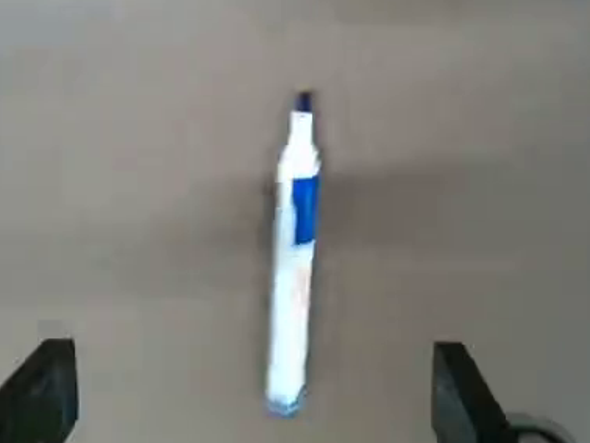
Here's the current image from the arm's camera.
Along the camera's viewing axis, the marker is 23.9 centimeters out.
The width of the marker is 1.7 centimeters.
